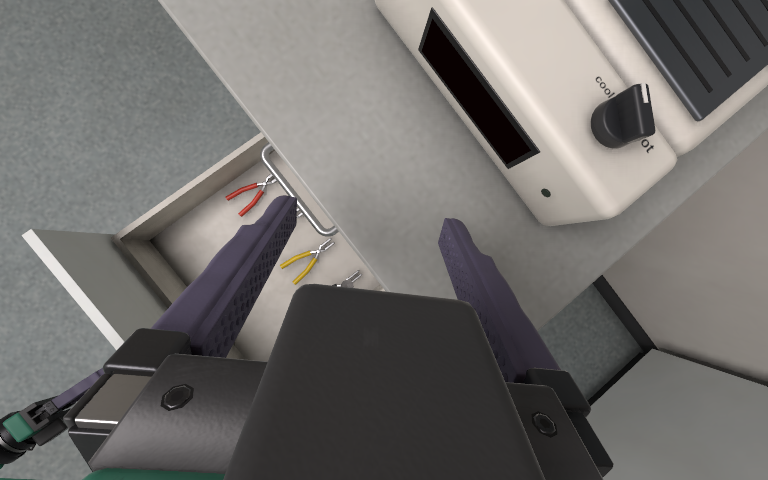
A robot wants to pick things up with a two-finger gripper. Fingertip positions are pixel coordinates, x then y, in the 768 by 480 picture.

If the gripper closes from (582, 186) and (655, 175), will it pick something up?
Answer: No

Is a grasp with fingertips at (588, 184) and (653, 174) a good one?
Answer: No

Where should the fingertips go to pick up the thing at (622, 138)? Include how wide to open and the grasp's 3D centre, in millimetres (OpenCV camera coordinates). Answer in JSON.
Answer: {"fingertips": [[560, 125], [661, 119]], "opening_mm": 58, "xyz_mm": [124, -64, 163]}

